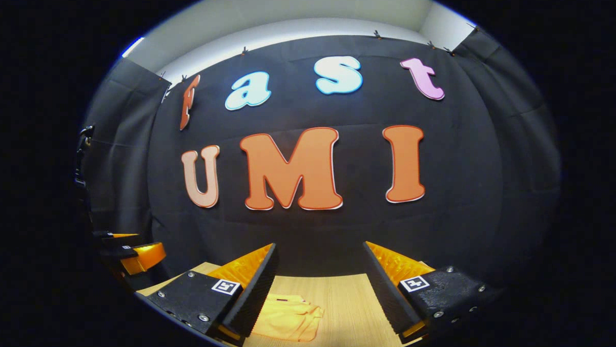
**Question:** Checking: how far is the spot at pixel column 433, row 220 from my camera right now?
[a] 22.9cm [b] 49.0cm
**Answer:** [b] 49.0cm

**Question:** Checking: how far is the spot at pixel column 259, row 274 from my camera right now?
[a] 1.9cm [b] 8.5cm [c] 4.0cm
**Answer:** [b] 8.5cm

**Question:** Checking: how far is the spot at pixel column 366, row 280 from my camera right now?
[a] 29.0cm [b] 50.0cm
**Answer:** [b] 50.0cm

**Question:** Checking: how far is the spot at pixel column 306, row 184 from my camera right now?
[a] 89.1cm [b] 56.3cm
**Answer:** [b] 56.3cm

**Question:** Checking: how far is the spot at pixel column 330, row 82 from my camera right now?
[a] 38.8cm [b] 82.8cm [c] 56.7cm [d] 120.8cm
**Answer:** [c] 56.7cm

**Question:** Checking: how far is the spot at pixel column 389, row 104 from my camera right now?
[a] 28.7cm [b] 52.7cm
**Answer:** [b] 52.7cm

